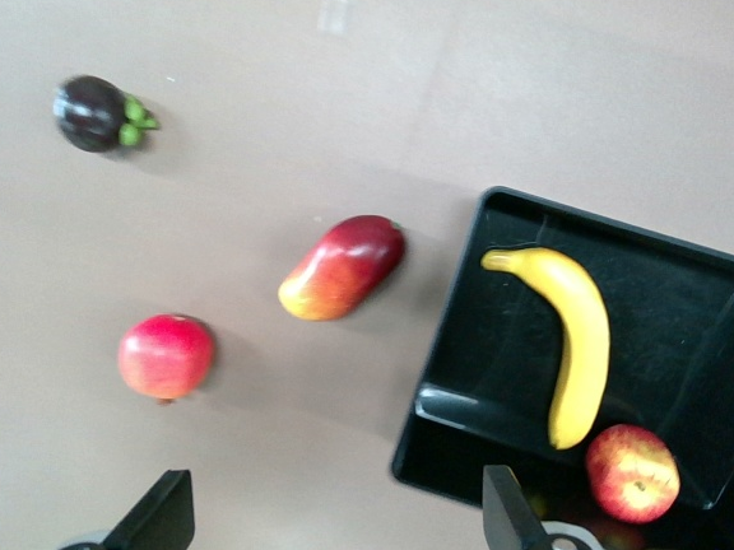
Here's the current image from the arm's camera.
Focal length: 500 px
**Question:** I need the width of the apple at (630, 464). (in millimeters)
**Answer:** 70 millimeters

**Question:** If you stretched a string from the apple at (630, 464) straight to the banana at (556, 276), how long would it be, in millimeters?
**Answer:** 166 millimeters

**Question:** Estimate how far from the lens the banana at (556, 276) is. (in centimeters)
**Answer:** 39.5 centimeters

